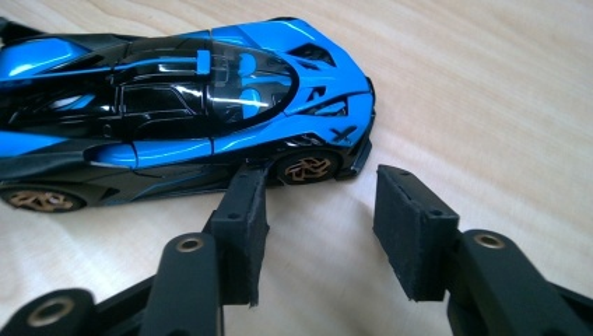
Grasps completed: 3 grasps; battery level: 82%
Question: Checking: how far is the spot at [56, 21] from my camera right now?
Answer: Roughly 0.163m.

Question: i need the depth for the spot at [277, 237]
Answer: Roughly 0.110m.

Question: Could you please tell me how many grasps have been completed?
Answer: 3 grasps have been completed.

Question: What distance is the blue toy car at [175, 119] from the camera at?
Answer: Roughly 0.099m.

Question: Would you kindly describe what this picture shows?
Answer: A blue and black toy car sits on a pale wood-grain surface, with the two dark jaws of a gripper in front of it.

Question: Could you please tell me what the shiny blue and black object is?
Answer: It is a toy sports car.

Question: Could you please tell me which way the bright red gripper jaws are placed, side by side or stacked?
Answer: Side by side, but they're black, not red.

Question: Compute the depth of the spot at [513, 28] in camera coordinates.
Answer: Roughly 0.166m.

